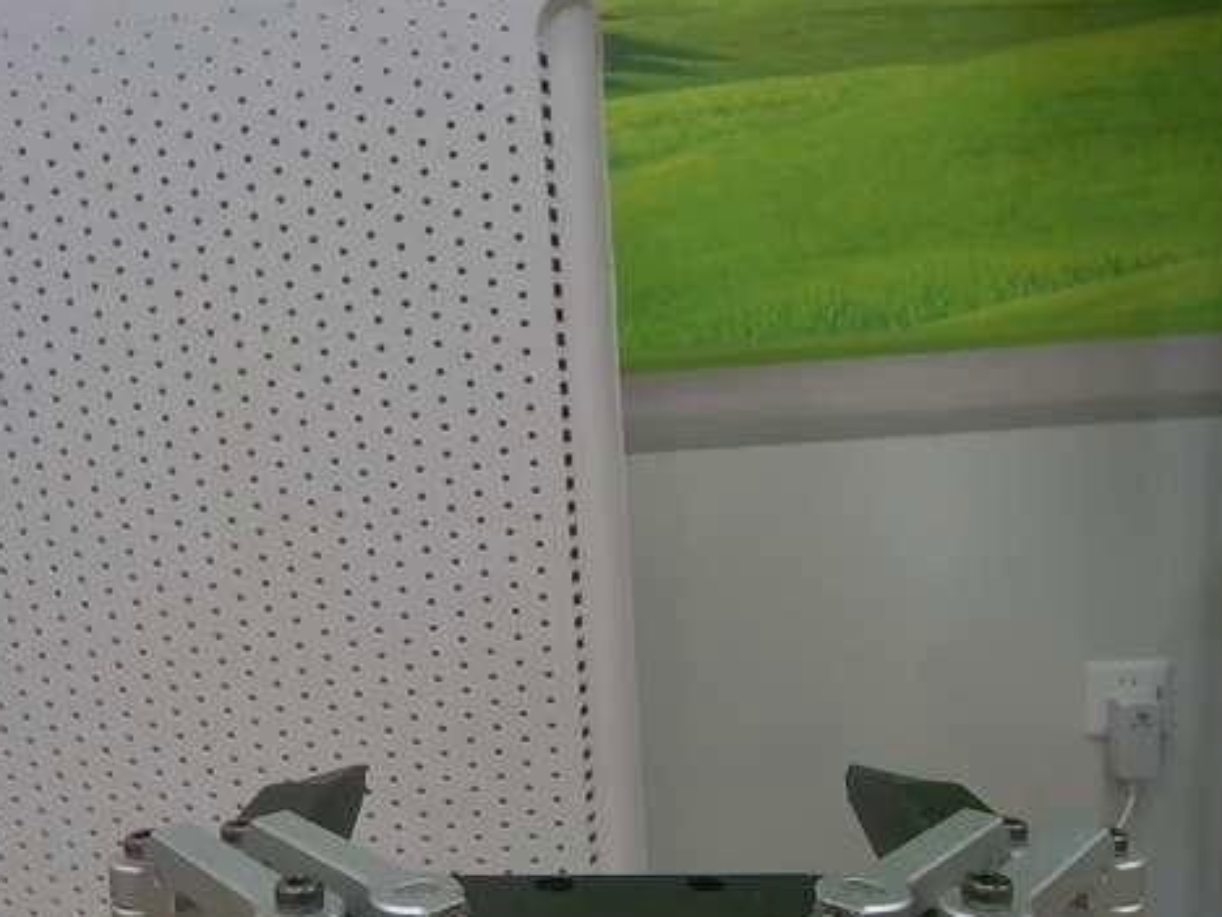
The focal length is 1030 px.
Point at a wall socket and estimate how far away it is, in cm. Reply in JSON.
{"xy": [1144, 677], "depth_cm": 109.7}
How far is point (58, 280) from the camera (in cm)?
60.7
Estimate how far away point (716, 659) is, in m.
1.15
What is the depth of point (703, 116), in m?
1.05
